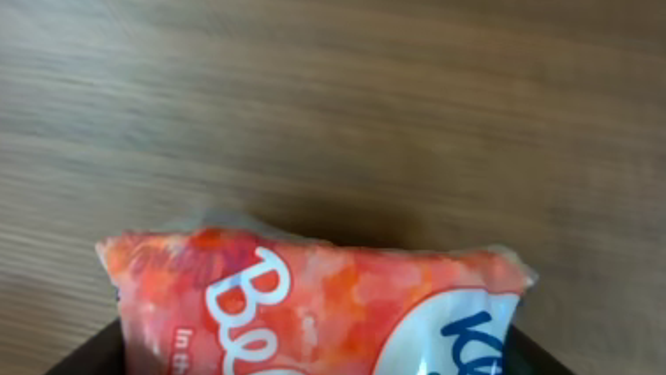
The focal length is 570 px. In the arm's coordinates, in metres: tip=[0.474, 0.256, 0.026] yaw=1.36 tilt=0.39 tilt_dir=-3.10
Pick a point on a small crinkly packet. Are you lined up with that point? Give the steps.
Small crinkly packet: pixel (312, 344)
Where the gripper would land: (312, 338)
Offset right in the image: about 0.002 m
Offset up in the image: about 0.006 m
Image right, in the arm's axes = (cos(yaw), sin(yaw)) = (cos(1.36), sin(1.36)) = (0.209, 0.978)
Image up, in the arm's axes = (-sin(yaw), cos(yaw)) = (-0.978, 0.209)
Move = offset right * image right + offset up * image up = 0.002 * (0.209, 0.978) + 0.006 * (-0.978, 0.209) = (-0.005, 0.003) m
New position = tip + move = (0.474, 0.256) + (-0.005, 0.003) = (0.469, 0.259) m
Length of the move = sqrt((-0.005)^2 + 0.003^2) = 0.006 m
Lined up (within 0.02 m)? 0.006 < 0.02, so yes
